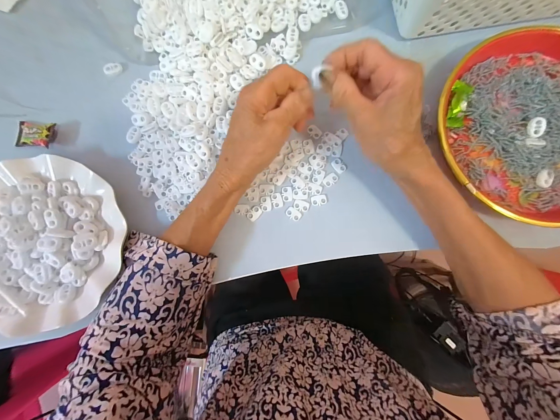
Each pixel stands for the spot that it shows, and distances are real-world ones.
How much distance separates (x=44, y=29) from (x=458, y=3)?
50.6cm

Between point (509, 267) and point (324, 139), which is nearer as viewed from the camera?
point (509, 267)

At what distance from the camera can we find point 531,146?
0.28 m

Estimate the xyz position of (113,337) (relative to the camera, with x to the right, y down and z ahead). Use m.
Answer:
(-0.147, 0.113, 0.214)

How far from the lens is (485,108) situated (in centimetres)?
28.3

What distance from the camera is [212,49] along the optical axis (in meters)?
0.29

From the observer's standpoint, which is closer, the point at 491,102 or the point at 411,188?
the point at 411,188

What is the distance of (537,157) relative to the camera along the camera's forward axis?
0.900 feet

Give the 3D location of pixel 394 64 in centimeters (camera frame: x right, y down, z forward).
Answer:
(9.2, -11.6, 19.4)

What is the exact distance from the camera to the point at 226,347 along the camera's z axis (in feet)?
1.29

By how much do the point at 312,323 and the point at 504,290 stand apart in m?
0.23

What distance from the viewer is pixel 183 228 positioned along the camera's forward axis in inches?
9.31

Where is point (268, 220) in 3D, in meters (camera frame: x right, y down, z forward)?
(-0.014, 0.013, 0.288)

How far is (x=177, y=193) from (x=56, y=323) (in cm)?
18.0

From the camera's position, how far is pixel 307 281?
0.54 metres

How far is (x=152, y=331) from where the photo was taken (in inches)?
8.90

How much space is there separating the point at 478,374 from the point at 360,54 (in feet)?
1.14

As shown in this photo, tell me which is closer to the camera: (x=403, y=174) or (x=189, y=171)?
(x=403, y=174)

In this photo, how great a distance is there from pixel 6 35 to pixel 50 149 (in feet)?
0.59

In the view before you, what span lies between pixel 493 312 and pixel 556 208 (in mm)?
156

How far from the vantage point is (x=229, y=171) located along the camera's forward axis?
0.23 meters

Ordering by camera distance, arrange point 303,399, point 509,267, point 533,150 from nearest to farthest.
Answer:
point 509,267 < point 303,399 < point 533,150

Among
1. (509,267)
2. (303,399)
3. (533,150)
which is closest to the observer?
(509,267)
